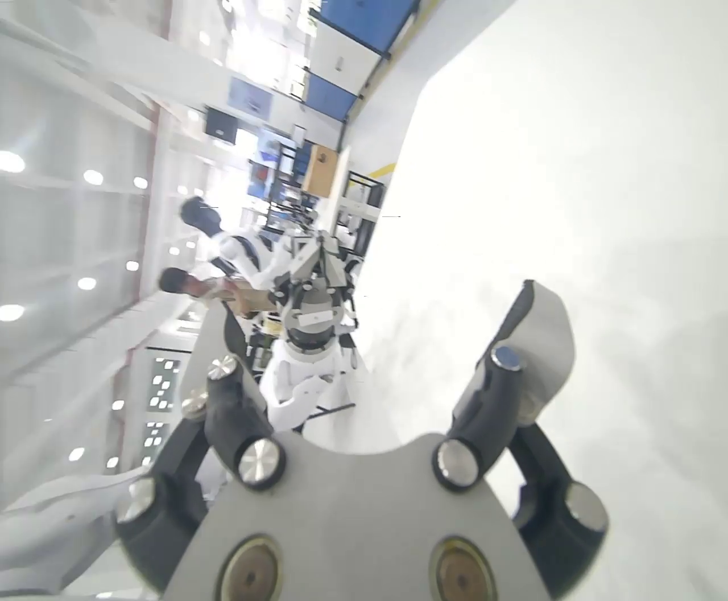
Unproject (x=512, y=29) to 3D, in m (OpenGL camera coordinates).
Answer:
(0.177, 0.319, -0.313)

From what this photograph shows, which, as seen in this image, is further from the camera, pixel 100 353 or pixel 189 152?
pixel 189 152

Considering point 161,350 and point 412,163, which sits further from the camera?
point 161,350

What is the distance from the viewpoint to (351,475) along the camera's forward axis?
61 millimetres

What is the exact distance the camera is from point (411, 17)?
8.058 feet

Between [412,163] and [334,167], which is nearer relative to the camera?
[412,163]

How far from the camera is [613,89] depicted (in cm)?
19.6

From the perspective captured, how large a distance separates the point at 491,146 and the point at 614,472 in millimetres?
323

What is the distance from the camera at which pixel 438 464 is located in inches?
2.37

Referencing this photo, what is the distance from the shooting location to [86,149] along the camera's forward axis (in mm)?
4165

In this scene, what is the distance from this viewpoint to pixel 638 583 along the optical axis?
13.0cm

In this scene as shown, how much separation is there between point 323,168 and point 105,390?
609.3cm

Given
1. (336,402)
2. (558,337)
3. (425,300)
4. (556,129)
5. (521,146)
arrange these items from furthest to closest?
(336,402), (425,300), (521,146), (556,129), (558,337)

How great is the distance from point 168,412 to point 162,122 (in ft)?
18.876

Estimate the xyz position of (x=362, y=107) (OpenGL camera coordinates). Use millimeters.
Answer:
(-87, 2558, -3600)

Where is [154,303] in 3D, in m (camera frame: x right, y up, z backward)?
(-4.327, -0.302, -5.099)

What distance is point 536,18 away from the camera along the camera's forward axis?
28.1 centimetres

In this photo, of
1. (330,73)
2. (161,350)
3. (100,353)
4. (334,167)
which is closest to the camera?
(334,167)

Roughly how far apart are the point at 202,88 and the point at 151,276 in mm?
3861

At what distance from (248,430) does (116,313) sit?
684.0 centimetres

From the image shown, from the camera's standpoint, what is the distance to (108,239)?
458.6 centimetres

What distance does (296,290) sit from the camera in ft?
0.912

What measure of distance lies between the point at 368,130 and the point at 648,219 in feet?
11.375
